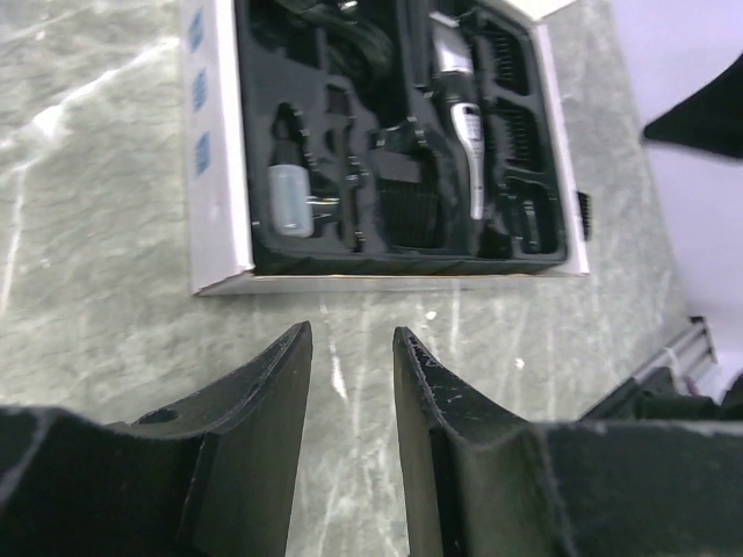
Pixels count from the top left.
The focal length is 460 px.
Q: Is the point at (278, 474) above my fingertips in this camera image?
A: no
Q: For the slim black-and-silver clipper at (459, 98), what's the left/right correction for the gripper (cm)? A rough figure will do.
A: 6cm right
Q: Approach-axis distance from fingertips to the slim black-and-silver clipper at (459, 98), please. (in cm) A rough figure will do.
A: 20cm
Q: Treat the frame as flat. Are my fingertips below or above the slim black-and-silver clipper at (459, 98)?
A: below
